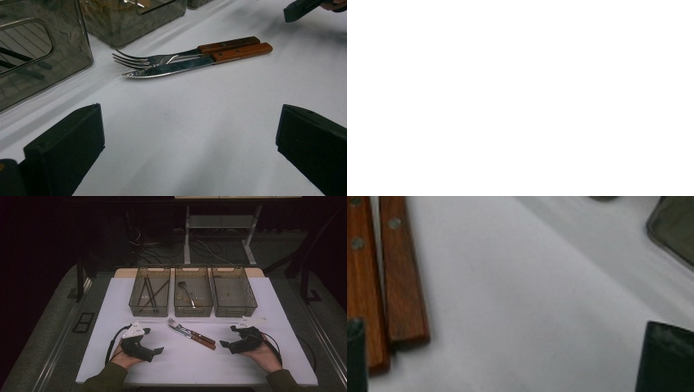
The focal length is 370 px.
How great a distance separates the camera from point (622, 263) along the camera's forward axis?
176 millimetres

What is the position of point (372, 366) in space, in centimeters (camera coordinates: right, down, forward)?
(-5.4, 2.7, 12.7)

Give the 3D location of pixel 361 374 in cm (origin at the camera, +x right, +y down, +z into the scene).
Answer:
(-3.9, 2.0, 8.3)

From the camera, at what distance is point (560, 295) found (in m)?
0.163

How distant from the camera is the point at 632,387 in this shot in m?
0.144

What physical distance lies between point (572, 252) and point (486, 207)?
0.162 ft

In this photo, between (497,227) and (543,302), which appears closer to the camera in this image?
(543,302)

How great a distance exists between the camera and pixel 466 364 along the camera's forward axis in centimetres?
14.1

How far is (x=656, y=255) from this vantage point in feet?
0.591

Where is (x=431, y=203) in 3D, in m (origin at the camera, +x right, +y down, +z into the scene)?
(-0.046, -0.047, 0.186)

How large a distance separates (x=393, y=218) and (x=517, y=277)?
2.51 inches

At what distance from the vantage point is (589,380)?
14.3 cm

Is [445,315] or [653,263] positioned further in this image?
[653,263]

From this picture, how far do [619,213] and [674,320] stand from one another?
6.2 centimetres

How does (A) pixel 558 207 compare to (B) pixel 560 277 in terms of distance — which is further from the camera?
(A) pixel 558 207

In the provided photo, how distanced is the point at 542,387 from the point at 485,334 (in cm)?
3.1

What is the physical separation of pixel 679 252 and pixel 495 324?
9.0cm

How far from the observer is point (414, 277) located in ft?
0.487

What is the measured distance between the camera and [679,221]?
16.8 cm

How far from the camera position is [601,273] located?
0.171 metres

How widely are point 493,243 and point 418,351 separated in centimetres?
6.4
